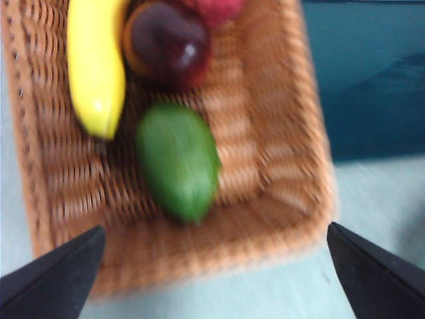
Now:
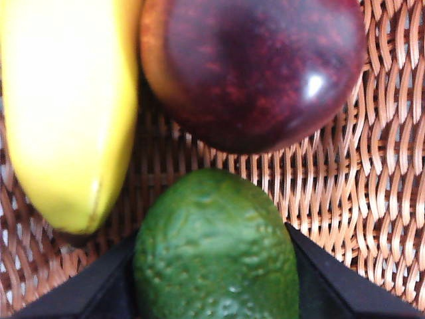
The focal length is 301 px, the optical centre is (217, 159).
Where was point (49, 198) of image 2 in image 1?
[89, 118]
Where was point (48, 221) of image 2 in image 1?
[88, 131]
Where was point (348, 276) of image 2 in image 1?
on the gripper
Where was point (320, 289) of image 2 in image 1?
on the gripper
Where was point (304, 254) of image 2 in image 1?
on the gripper
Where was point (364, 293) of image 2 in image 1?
on the gripper
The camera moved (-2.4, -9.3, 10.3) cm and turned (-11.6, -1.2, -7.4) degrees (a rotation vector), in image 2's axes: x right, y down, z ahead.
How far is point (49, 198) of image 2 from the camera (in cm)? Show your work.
In image 1: (89, 118)
Lens distortion: small
Without the rotation = (89, 118) rotated by (11.6, 1.2, 7.4) degrees = (100, 37)
Disparity in y = 37 - 198 = -161 px
Pixels from centre = 37 - 159 = -122 px
Depth = (focal length · move down - pixels from centre · move ahead) / disparity = (301 · (-9.3) - (-122) · 10.3) / (-161) = (-2799.3 - (-1256.6)) / (-161) = -1542.7 / (-161) = 9.6 cm
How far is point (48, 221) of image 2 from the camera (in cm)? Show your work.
In image 1: (88, 131)
Lens distortion: small
Without the rotation = (88, 131) rotated by (11.6, 1.2, 7.4) degrees = (99, 51)
Disparity in y = 51 - 221 = -170 px
Pixels from centre = 51 - 159 = -108 px
Depth = (focal length · move down - pixels from centre · move ahead) / disparity = (301 · (-9.3) - (-108) · 10.3) / (-170) = (-2799.3 - (-1112.4)) / (-170) = -1686.9 / (-170) = 9.9 cm
